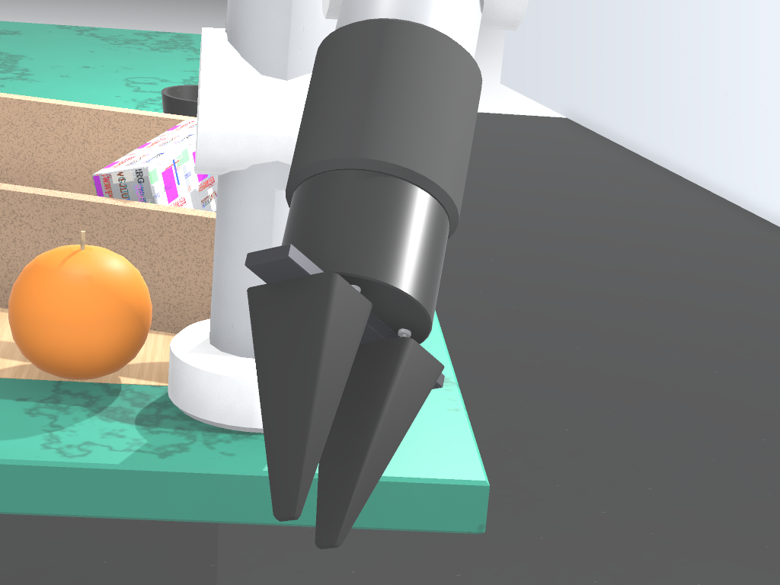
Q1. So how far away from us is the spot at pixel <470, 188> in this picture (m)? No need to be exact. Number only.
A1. 4.8

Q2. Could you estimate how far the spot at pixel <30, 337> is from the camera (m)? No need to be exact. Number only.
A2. 1.0

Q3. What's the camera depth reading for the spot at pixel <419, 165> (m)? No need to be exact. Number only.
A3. 0.7

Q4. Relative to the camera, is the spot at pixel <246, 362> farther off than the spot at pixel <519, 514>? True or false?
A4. False

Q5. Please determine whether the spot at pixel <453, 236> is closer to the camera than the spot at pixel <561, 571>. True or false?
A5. False

